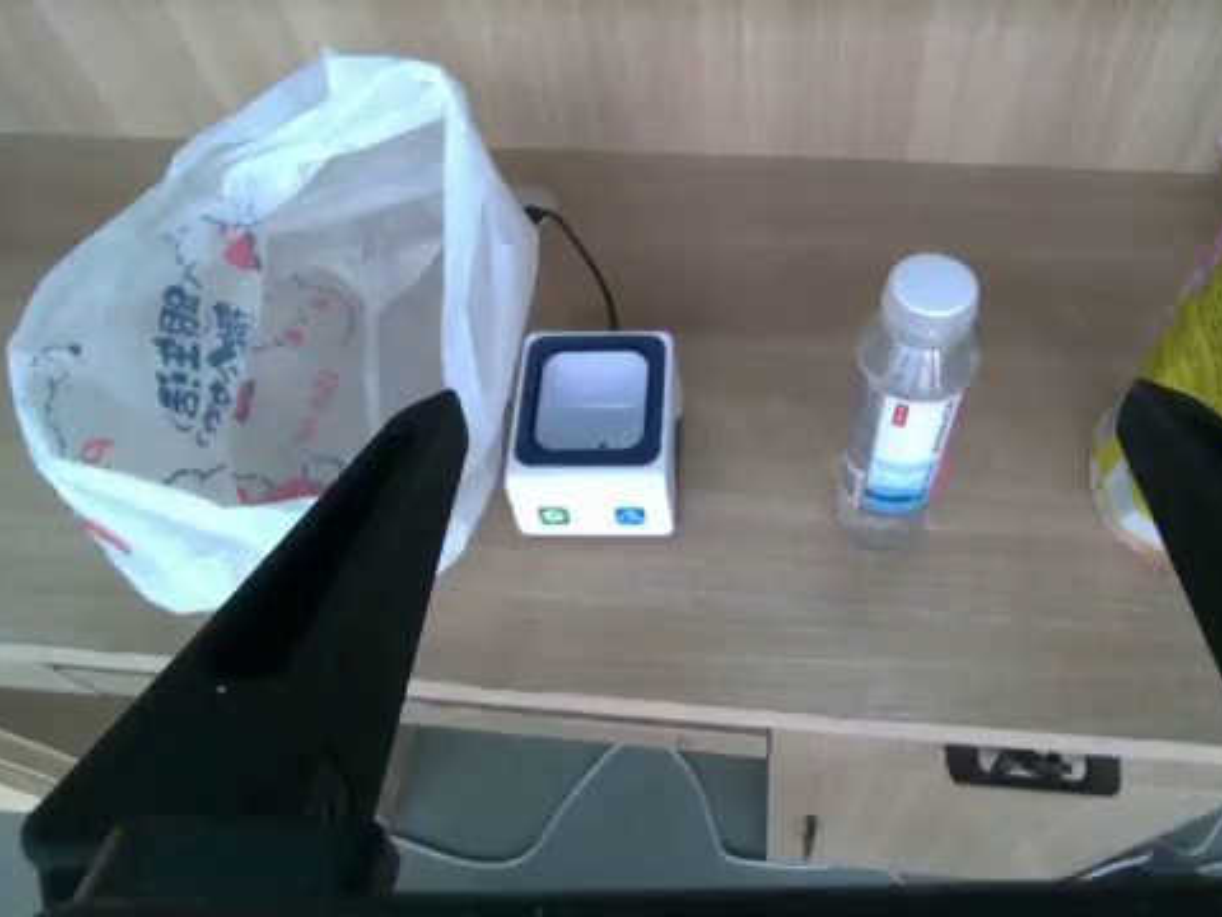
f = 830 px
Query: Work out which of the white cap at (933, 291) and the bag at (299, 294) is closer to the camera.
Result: the white cap
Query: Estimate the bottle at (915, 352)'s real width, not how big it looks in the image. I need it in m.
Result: 0.043 m wide.
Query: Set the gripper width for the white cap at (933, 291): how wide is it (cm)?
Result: Around 3.8 cm across.
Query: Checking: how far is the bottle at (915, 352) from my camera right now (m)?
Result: 0.360 m or so.
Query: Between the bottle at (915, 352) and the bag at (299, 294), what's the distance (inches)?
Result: It's about 15.2 in.
